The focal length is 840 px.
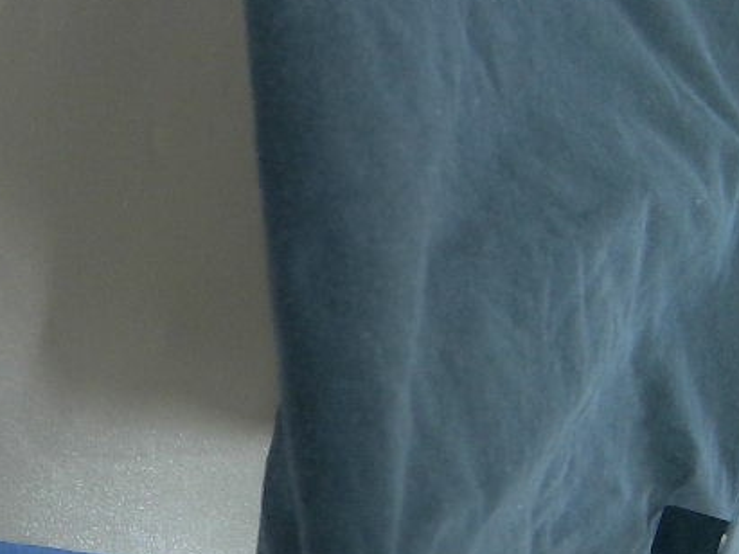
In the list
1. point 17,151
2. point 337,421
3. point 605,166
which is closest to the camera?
point 337,421

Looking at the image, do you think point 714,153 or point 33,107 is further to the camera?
point 714,153

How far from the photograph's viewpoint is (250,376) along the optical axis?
24.1 centimetres

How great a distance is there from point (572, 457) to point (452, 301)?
8.8 cm

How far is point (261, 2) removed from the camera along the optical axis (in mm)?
190

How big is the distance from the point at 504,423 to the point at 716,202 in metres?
0.132

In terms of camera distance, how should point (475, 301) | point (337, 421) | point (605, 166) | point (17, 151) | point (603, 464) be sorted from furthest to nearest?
point (603, 464) > point (605, 166) > point (475, 301) > point (17, 151) > point (337, 421)

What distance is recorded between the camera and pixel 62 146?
0.656 ft

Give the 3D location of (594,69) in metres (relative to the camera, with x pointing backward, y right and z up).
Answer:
(-0.270, 0.071, 0.066)

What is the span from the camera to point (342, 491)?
16.7 cm

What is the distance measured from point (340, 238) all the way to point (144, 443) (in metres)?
0.087

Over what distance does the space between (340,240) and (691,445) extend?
0.652ft

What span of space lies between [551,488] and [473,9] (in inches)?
5.99

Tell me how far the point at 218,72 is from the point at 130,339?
0.245 feet

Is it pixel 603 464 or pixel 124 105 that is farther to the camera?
pixel 603 464

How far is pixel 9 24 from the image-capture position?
19.0cm

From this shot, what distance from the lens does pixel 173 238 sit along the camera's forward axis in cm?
21.9

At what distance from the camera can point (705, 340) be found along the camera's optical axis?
33.2cm

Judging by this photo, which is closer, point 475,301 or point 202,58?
point 202,58

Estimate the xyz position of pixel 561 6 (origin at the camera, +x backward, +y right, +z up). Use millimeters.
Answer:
(-261, 59, 83)

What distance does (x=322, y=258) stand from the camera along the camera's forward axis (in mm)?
186

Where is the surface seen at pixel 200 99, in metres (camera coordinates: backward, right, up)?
(-0.216, -0.044, 0.047)

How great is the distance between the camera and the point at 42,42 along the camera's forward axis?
0.637ft
